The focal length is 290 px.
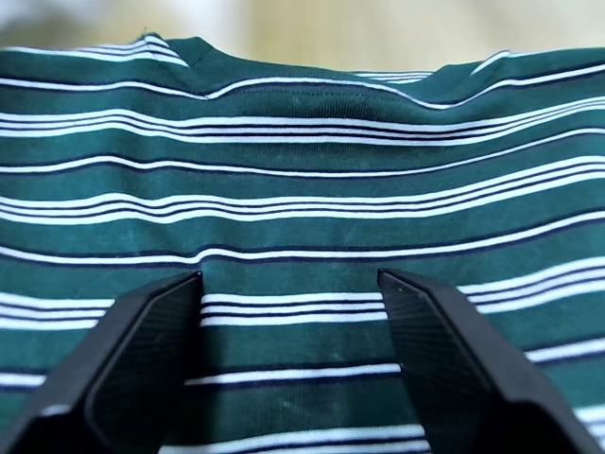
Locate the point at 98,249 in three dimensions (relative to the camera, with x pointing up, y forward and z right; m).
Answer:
(-0.001, 0.105, -0.074)

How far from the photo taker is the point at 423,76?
0.149 metres

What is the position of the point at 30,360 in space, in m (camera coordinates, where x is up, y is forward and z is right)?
(-0.037, 0.090, -0.086)

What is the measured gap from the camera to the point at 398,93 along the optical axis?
0.422 ft

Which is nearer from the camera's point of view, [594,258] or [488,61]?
[594,258]

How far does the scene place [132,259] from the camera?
104 mm

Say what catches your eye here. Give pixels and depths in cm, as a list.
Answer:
- striped fabric (302, 207): 11.5 cm

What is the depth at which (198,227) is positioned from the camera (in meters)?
0.109

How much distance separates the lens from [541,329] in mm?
94

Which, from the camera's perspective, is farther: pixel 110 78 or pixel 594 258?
pixel 110 78

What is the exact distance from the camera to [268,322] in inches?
3.61

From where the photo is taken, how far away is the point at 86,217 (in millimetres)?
109

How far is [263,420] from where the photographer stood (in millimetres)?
84

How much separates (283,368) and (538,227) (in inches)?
4.19

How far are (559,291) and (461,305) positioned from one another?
0.060 m

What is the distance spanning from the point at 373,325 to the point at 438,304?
33 mm

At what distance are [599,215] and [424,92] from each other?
0.087m

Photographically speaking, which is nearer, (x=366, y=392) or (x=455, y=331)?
(x=455, y=331)
